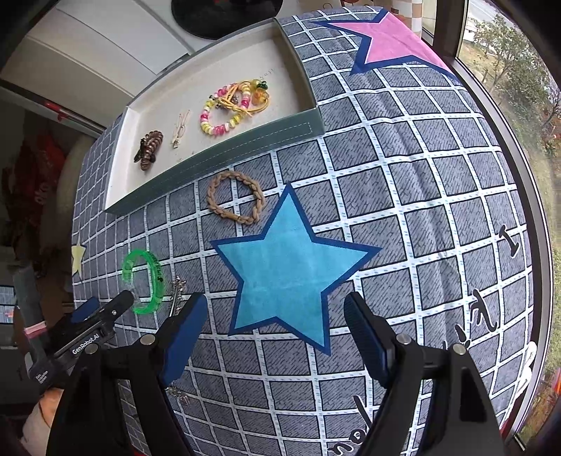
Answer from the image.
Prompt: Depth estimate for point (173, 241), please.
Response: around 0.212 metres

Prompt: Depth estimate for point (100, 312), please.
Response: around 0.149 metres

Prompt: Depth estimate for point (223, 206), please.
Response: around 0.193 metres

